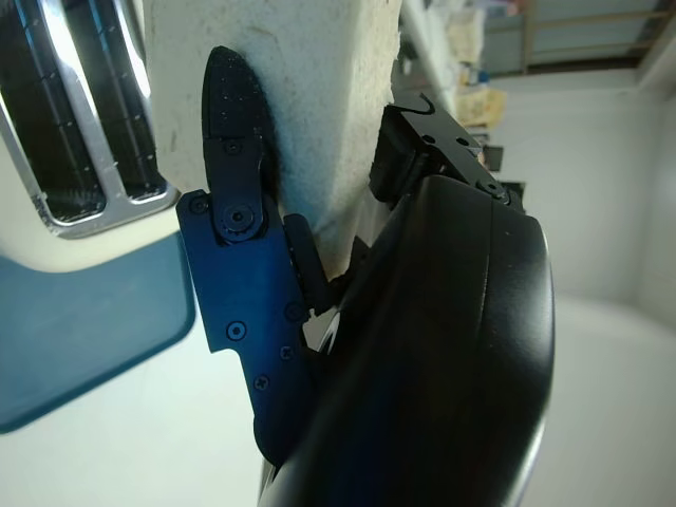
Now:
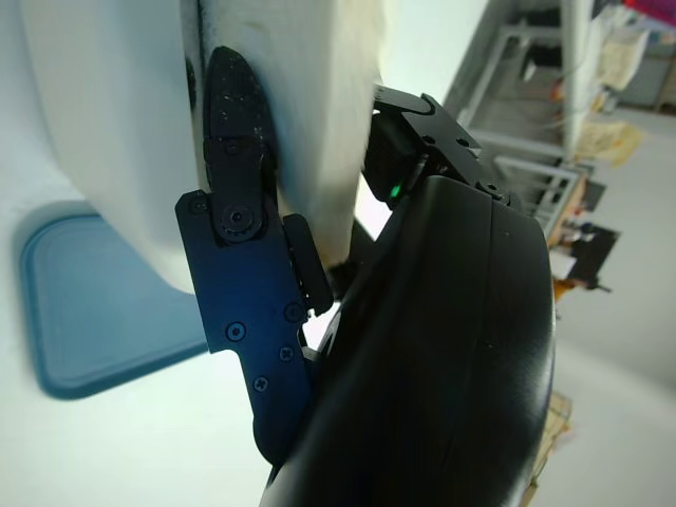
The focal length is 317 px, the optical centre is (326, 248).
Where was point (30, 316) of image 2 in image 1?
out of view
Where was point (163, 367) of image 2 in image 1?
[91, 390]
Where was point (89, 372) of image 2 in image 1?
[15, 407]
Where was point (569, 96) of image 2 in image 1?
[432, 78]
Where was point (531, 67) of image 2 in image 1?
[407, 62]
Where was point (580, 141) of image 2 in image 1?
[458, 112]
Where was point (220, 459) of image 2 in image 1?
[186, 475]
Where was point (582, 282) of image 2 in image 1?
hidden
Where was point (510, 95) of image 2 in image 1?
[397, 90]
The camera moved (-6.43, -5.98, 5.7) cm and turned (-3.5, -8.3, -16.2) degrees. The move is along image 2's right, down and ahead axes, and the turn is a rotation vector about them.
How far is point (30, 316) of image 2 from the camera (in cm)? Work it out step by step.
Match in image 1: out of view, so can't triangulate
Depth ≈ 23.1 cm
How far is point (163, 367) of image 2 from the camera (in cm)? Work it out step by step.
Match in image 1: (91, 390)
Lens distortion: small
With the camera's turn undone = (91, 390) rotated by (3.5, 8.3, 16.2) degrees = (135, 299)
Parallax in y = 299 - 367 = -68 px
Pixels from centre = 299 - 248 = 51 px
Depth = (focal length × move down - pixels from centre × move ahead) / parallax = (317 × (-5.98) - 51 × 5.7) / (-68) = (-1895.66 - 290.7) / (-68) = -2186.36 / (-68) = 32.2 cm
